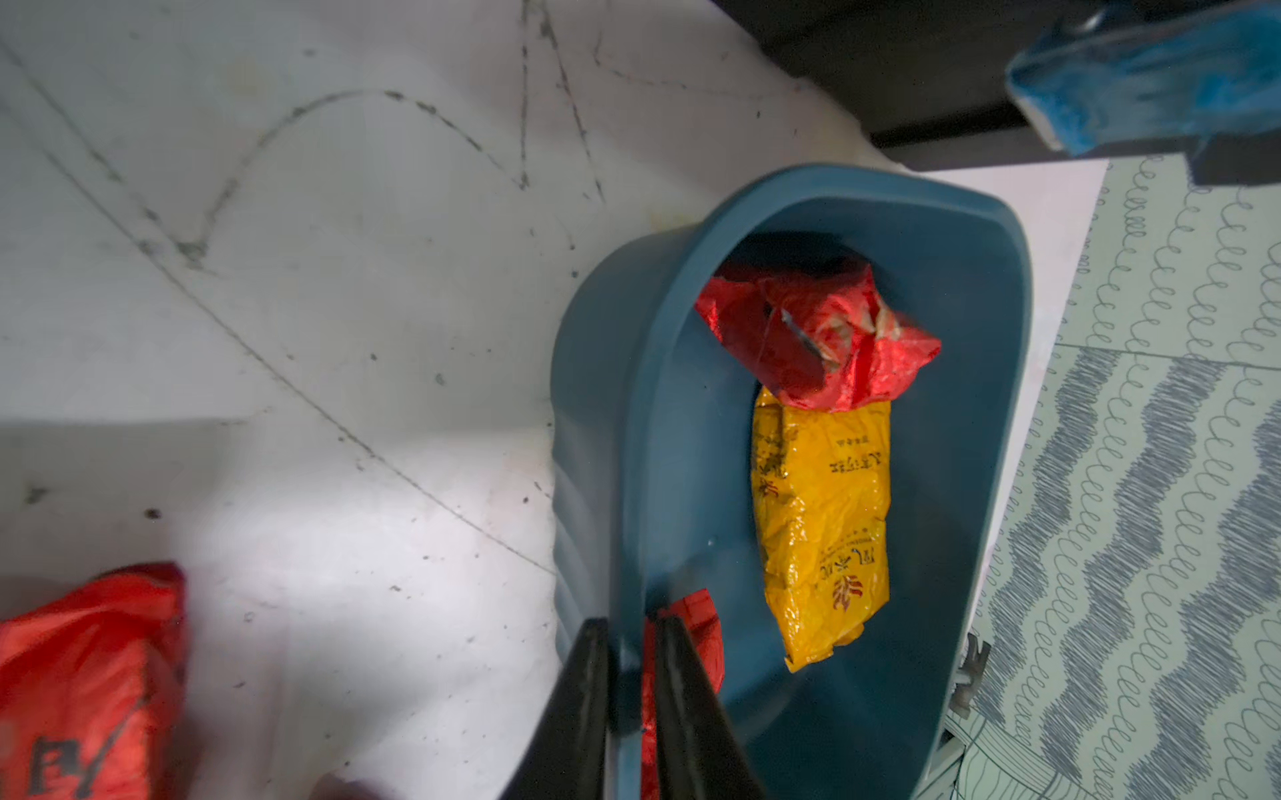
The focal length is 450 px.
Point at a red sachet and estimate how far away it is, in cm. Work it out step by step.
Position in the image: (816, 335)
Endpoints: (760, 381), (871, 270)
Apparent size = √((871 − 760)² + (381 − 270)²) = 157 px
True size ≈ 4.7 cm
Depth = focal length × true size / apparent size = 450 × 4.7 / 157 = 13.5 cm
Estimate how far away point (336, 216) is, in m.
0.101
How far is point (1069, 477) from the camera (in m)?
0.410
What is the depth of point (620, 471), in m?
0.076
